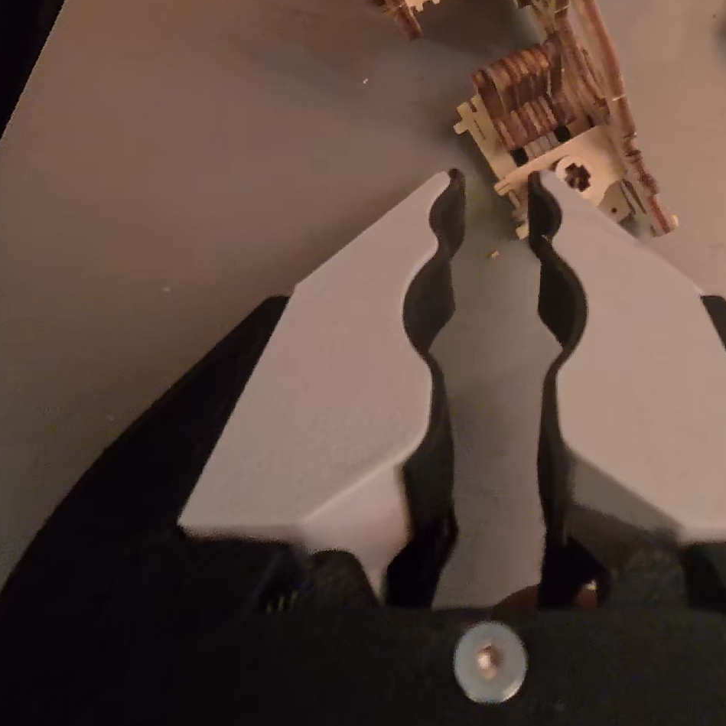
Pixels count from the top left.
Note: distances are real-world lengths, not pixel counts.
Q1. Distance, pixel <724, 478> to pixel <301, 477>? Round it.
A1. 0.05 meters

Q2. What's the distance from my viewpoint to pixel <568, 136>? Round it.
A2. 0.15 meters

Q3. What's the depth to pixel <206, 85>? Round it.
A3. 0.18 meters

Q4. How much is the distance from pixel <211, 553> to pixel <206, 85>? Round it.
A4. 0.15 meters

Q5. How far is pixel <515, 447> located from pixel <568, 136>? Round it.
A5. 0.08 meters

